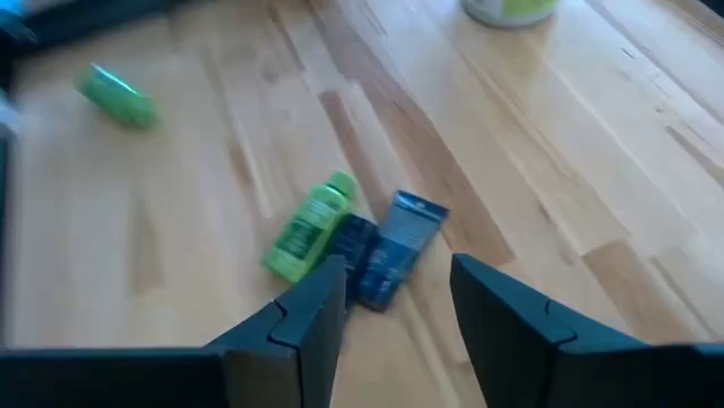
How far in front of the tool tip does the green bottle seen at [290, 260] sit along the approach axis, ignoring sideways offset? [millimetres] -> 146
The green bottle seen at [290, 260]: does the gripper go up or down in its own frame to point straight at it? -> down
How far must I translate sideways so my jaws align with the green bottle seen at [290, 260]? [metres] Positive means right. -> -0.071
